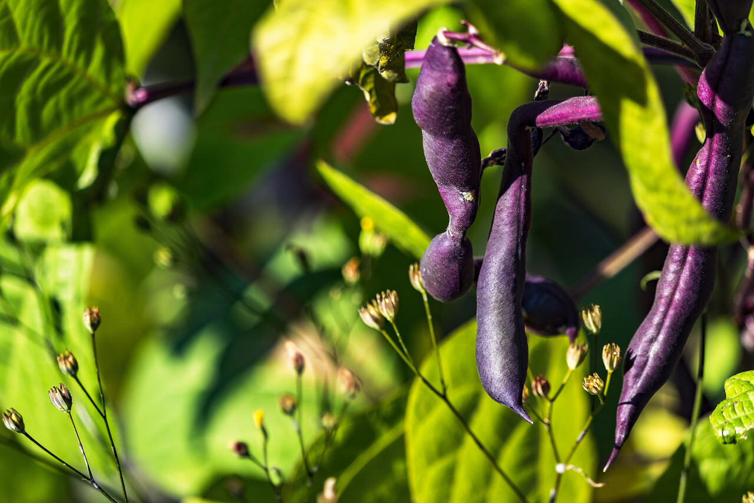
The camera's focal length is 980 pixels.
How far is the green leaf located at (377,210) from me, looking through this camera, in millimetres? 365
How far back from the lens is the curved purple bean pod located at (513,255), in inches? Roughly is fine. 10
